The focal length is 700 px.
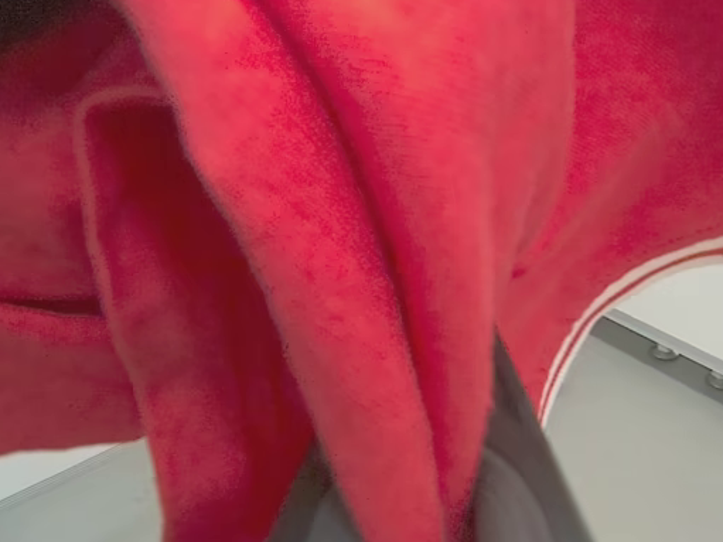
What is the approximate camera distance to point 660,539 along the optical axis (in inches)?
27.80

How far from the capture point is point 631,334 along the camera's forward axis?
37.13 inches

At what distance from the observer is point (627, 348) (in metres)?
0.953

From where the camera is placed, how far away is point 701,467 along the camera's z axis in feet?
2.562

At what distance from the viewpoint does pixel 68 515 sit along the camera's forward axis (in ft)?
2.475

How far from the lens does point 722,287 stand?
0.767 m

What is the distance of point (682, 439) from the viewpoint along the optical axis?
0.822m

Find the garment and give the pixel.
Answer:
(377,34)
